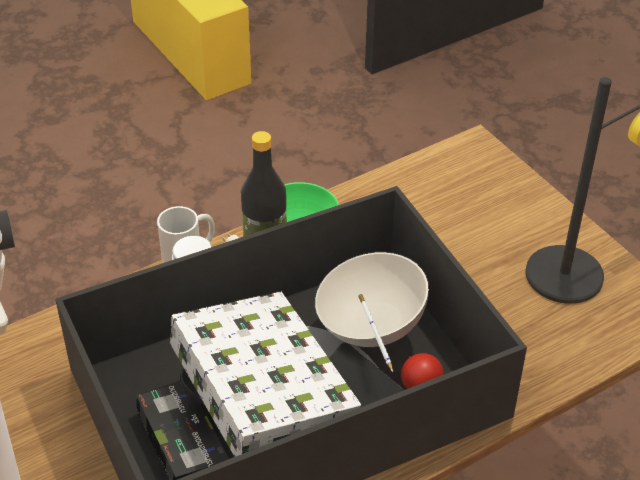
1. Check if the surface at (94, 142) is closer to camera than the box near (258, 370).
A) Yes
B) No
B)
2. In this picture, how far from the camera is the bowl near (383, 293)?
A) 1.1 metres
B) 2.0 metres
B)
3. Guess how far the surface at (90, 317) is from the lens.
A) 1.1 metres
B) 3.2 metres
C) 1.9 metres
C)
